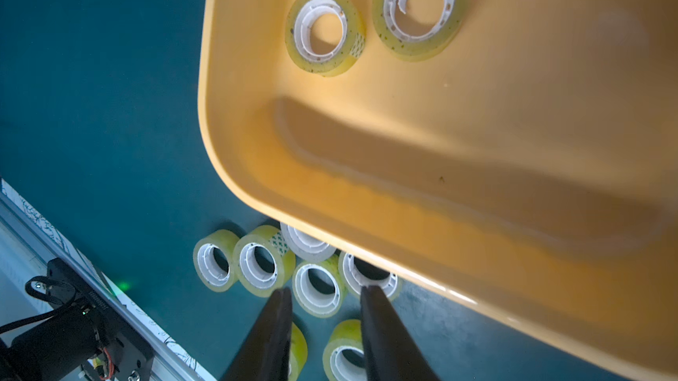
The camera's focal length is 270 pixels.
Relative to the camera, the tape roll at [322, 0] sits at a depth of 15.5 centimetres.
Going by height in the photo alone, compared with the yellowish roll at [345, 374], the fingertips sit higher.
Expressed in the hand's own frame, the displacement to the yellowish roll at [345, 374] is 1.9 centimetres right, 12.9 centimetres down and 4.7 centimetres forward.
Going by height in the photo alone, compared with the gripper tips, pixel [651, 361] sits lower.
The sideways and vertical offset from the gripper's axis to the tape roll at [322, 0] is 0.0 centimetres right and 9.8 centimetres up.
